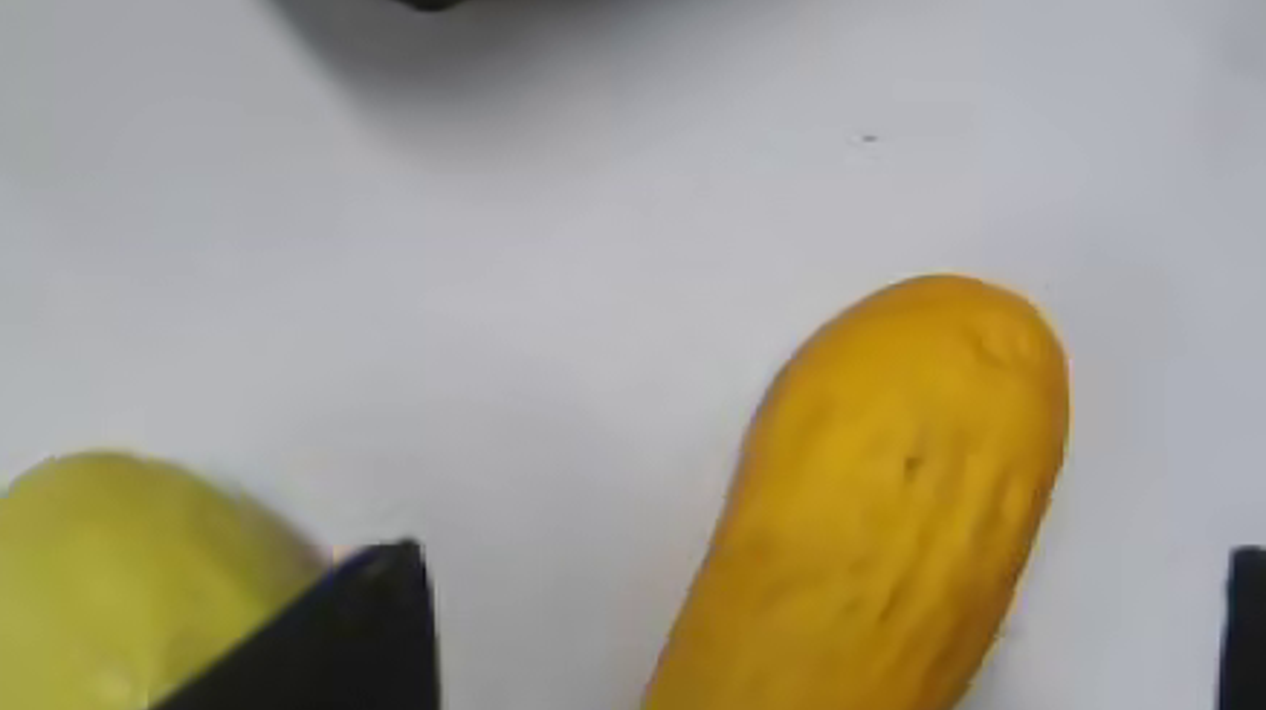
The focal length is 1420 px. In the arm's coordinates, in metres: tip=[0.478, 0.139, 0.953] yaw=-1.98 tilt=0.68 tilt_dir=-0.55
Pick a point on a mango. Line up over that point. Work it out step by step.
Mango: pixel (861, 540)
Going straight down, the gripper lands at: (729, 697)
Offset right in the picture ≈ 0.022 m
Offset up in the picture ≈ 0.026 m
Picture right, in the arm's axes = (cos(yaw), sin(yaw)) = (cos(-1.98), sin(-1.98)) = (-0.398, -0.917)
Picture up, in the arm's axes = (-sin(yaw), cos(yaw)) = (0.917, -0.398)
Move = offset right × picture right + offset up × picture up = 0.022 × (-0.398, -0.917) + 0.026 × (0.917, -0.398) = (0.015, -0.031) m
Target = tip + move = (0.478, 0.139) + (0.015, -0.031) = (0.493, 0.108) m
Length of the move = √(0.015² + (-0.031)²) = 0.034 m
Already lined up (within 0.02 m)? 0.034 ≥ 0.02, so no
